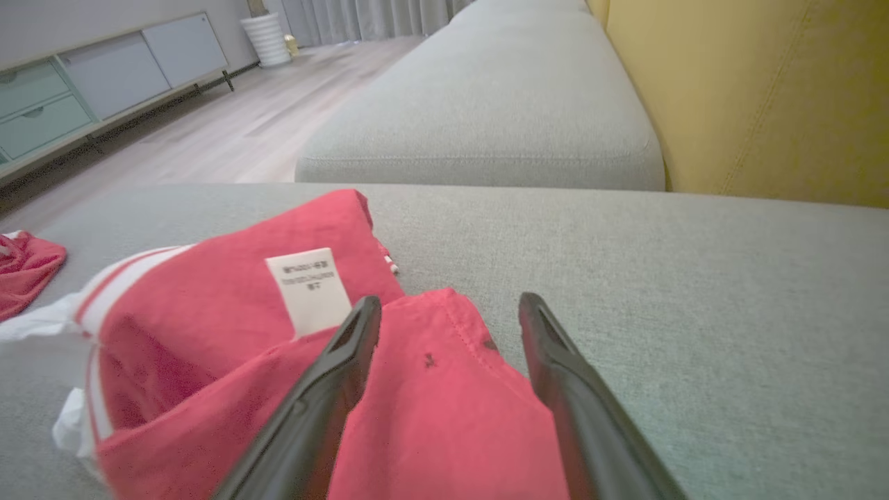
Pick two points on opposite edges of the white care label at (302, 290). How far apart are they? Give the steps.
Actual size ≈ 2.2 cm
Opposite edges: (283, 298), (340, 278)
Size in the image = √((340 - 283)² + (298 - 278)²) = 60 px
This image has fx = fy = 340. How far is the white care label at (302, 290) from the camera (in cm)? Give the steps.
Depth = focal length × actual size / size in the image = 340 × 2.2 / 60 = 12.5 cm
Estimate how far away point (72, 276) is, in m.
0.289
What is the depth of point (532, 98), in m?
0.509
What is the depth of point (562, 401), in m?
0.074
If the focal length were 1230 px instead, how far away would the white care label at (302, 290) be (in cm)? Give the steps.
Depth = focal length × actual size / size in the image = 1230 × 2.2 / 60 = 45.1 cm
